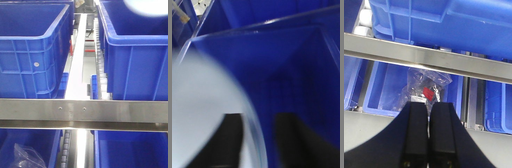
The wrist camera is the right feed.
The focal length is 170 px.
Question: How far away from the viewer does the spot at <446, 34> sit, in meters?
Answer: 0.267 m.

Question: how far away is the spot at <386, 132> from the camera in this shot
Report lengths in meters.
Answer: 0.083 m.

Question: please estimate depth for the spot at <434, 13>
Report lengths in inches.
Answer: 8.8 in.

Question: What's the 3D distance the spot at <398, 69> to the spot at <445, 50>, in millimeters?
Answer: 627 mm.

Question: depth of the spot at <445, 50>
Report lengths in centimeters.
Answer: 29.2 cm.

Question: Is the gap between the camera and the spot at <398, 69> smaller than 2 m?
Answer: Yes.

